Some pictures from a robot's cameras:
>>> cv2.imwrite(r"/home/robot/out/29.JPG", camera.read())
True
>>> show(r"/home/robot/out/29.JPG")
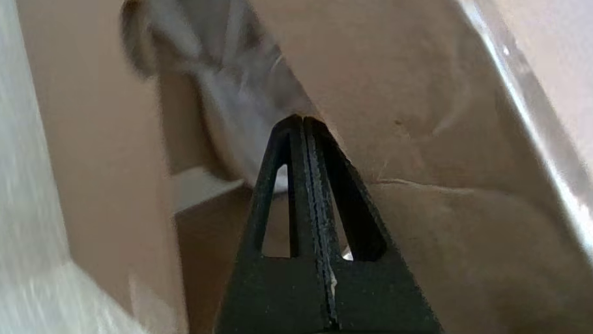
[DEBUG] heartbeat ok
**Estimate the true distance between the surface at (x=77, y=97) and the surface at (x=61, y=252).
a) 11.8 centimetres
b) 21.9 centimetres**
a)

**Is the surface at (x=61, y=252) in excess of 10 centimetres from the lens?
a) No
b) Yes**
b)

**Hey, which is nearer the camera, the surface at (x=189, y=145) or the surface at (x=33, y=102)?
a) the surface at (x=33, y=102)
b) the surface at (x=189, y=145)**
a)

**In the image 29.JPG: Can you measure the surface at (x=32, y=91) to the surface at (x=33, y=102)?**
0.6 centimetres

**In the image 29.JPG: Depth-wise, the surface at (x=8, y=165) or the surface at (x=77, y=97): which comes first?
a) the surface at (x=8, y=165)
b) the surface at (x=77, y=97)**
b)

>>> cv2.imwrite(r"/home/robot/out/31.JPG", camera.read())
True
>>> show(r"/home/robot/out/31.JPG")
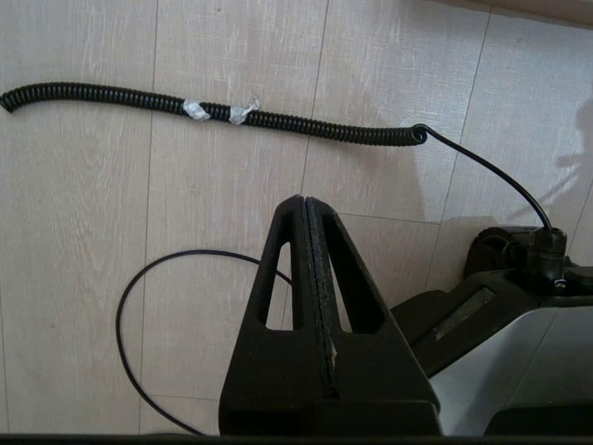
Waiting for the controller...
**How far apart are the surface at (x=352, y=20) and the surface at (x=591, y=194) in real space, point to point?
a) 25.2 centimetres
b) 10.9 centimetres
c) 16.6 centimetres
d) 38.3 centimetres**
d)

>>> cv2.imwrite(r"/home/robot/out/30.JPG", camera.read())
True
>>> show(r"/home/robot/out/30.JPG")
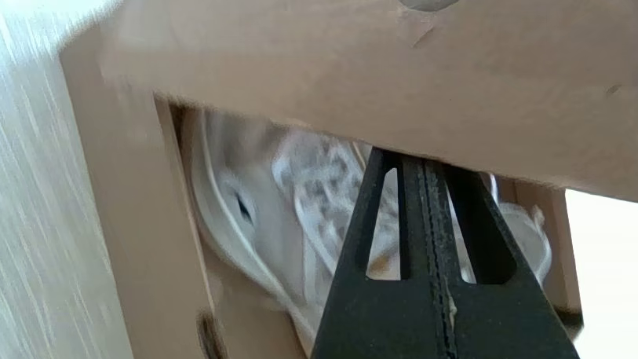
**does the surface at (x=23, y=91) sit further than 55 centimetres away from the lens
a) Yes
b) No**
b)

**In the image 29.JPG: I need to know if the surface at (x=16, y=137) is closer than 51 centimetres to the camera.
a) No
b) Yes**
b)

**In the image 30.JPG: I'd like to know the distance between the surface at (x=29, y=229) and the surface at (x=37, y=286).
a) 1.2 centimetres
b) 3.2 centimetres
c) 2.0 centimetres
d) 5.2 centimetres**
b)

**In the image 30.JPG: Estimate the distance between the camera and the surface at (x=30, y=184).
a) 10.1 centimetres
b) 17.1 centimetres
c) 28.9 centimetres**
c)

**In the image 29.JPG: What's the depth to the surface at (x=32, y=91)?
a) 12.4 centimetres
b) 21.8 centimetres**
b)

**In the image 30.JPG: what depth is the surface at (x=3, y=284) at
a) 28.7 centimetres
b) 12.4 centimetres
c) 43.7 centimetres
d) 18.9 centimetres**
a)

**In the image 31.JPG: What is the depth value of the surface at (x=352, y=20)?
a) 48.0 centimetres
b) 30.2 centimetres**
a)

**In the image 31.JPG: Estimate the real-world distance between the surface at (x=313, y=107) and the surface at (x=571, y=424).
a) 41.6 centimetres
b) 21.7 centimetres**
a)

